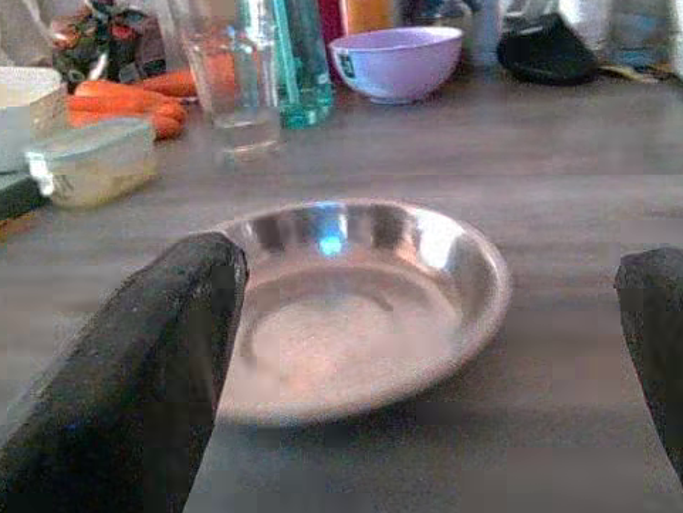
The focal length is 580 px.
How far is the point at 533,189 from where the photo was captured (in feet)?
1.128

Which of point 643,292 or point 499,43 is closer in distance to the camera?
point 643,292

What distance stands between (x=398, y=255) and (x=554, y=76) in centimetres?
40.8

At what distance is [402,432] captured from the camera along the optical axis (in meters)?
0.184

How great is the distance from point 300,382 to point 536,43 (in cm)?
51.0

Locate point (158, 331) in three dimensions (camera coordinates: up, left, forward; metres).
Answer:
(-0.009, 0.021, 0.068)

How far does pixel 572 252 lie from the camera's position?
27.1 cm

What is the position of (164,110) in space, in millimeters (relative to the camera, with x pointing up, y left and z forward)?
(143, 173, 566)

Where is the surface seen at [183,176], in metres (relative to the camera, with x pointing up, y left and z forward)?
(0.061, 0.120, 0.445)

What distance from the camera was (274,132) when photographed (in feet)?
1.551

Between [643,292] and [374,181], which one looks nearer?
[643,292]

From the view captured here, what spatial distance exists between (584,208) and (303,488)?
0.737 ft

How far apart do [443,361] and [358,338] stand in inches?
2.42

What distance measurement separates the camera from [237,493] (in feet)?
0.562

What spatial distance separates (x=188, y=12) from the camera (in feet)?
1.371

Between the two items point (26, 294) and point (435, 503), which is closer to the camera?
point (435, 503)

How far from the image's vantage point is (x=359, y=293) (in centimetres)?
25.0

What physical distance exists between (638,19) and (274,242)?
0.536 m

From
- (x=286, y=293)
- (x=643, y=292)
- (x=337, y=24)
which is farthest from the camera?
(x=337, y=24)

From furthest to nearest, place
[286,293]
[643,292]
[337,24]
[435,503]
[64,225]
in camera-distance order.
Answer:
[337,24] > [64,225] > [286,293] > [435,503] > [643,292]

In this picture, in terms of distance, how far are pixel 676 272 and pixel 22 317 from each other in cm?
28.3

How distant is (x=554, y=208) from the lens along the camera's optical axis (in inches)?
12.49

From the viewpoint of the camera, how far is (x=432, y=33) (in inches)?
23.76
